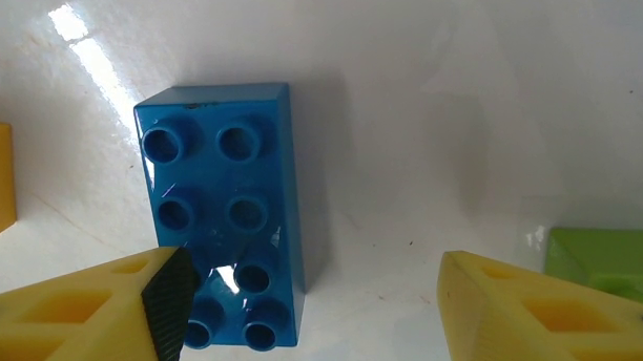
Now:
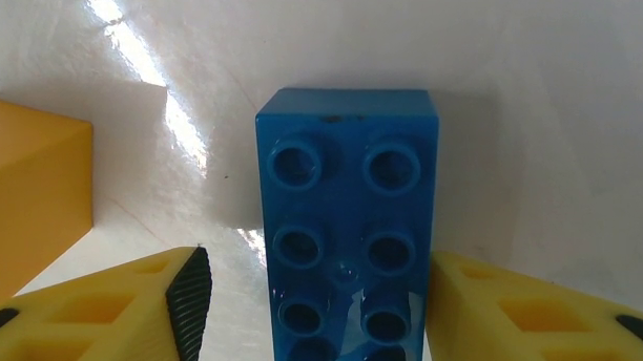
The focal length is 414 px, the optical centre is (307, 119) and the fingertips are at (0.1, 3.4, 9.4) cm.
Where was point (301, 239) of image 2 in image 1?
[175, 208]
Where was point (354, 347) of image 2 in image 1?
[231, 299]
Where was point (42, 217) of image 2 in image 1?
out of view
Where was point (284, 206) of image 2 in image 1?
[159, 180]
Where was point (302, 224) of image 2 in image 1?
[174, 194]
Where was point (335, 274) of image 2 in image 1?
[207, 236]
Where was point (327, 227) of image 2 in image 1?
[196, 196]
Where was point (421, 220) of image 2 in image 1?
[271, 185]
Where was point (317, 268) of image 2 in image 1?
[191, 232]
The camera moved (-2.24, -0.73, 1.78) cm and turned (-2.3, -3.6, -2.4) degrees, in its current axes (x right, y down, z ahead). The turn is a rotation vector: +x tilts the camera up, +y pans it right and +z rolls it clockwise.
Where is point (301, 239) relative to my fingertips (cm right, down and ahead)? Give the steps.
Match in image 1: (175, 208)
Lens distortion: small
With the camera's turn undone = (175, 208) rotated by (2.3, 3.6, 2.4) degrees = (201, 184)
Disparity in x = 201 - 301 = -100 px
Pixels from centre = 201 - 307 = -106 px
Depth = (focal length * move right - pixels from centre * move ahead) / disparity = (414 * (-2.24) - (-106) * 1.78) / (-100) = (-927.36 - (-188.68)) / (-100) = -738.68 / (-100) = 7.4 cm
Right of the camera = (x - centre x) * depth / focal length = (301 - 307) * 7.4 / 414 = -0.1 cm
Down from the camera = (y - centre y) * depth / focal length = (239 - 119) * 7.4 / 414 = 2.1 cm
Offset = (right, down, depth) - fingertips = (-0.1, 2.1, 7.4) - (0.1, 3.4, 9.4) = (-0.2, -1.3, -2.0) cm
Is that point where the fingertips would close? no
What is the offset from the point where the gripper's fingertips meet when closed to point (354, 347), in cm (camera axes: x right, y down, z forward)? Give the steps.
Match in image 1: (231, 299)
Lens distortion: small
With the camera's turn undone = (231, 299) rotated by (2.3, 3.6, 2.4) degrees = (252, 275)
Disparity in x = 252 - 354 = -102 px
Pixels from centre = 252 - 307 = -55 px
Depth = (focal length * move right - pixels from centre * move ahead) / disparity = (414 * (-2.24) - (-55) * 1.78) / (-102) = (-927.36 - (-97.9)) / (-102) = -829.46 / (-102) = 8.1 cm
Right of the camera = (x - centre x) * depth / focal length = (354 - 307) * 8.1 / 414 = 0.9 cm
Down from the camera = (y - centre y) * depth / focal length = (347 - 119) * 8.1 / 414 = 4.5 cm
Offset = (right, down, depth) - fingertips = (0.9, 4.5, 8.1) - (0.1, 3.4, 9.4) = (0.8, 1.1, -1.3) cm
Is that point where the fingertips would close? yes
